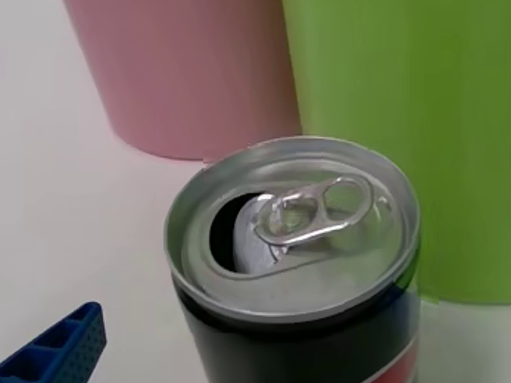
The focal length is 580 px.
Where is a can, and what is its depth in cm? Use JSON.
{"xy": [299, 351], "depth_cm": 10.2}
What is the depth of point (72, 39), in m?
0.459
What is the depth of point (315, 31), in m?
0.187
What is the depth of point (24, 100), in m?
0.383
